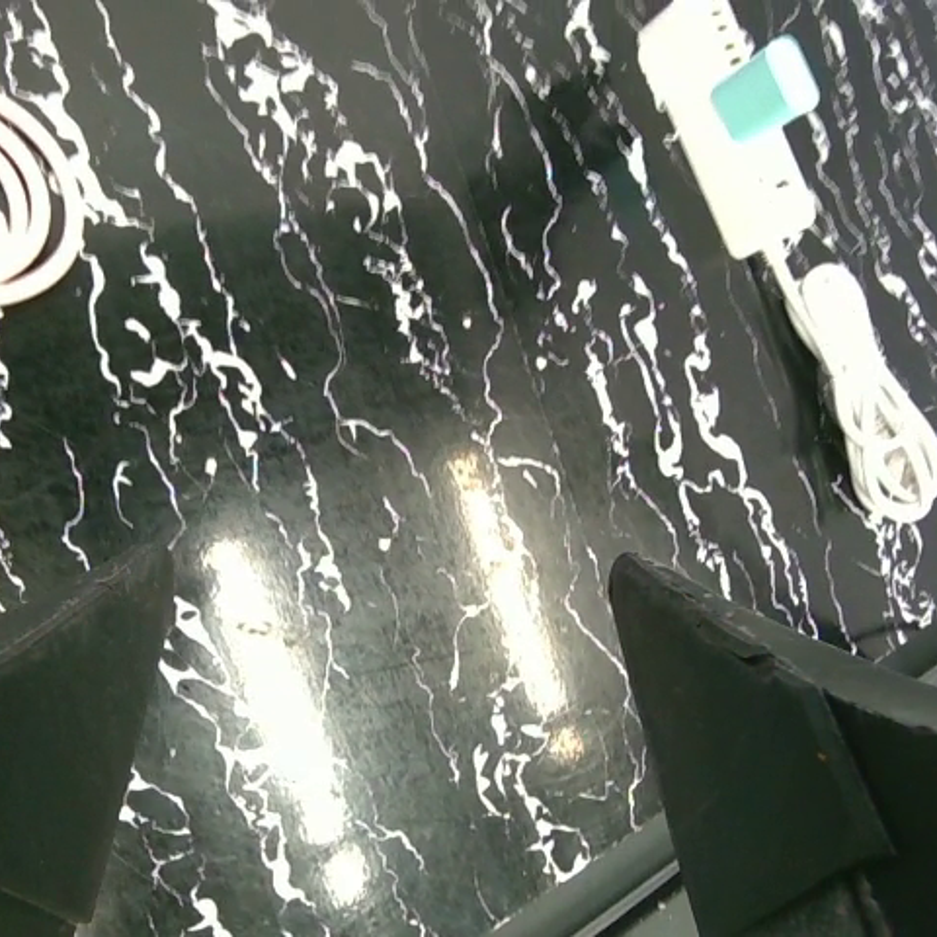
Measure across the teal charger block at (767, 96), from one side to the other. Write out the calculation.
Actual size ≈ 4.1 cm
Edges: (748, 62), (784, 124)
Size in the image = √((784 - 748)² + (124 - 62)²) = 72 px
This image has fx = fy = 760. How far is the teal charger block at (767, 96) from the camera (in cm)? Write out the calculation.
Distance from the camera = focal length × actual size / size in the image = 760 × 4.1 / 72 = 43.3 cm
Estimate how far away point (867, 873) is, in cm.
7.0
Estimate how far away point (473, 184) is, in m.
0.415
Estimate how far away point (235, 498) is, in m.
0.343
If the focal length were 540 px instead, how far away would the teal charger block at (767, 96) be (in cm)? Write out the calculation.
Distance from the camera = focal length × actual size / size in the image = 540 × 4.1 / 72 = 30.8 cm
